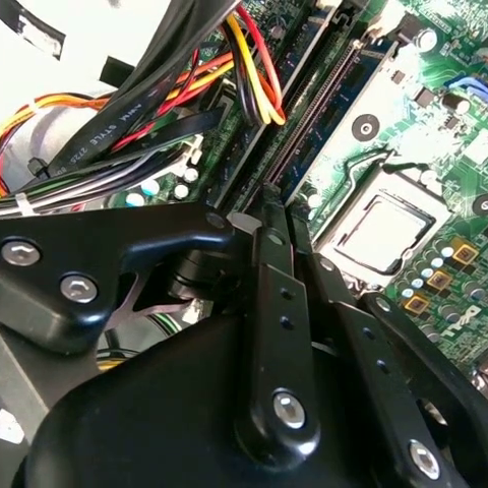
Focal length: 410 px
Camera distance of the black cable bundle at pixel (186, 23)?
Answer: 90 millimetres
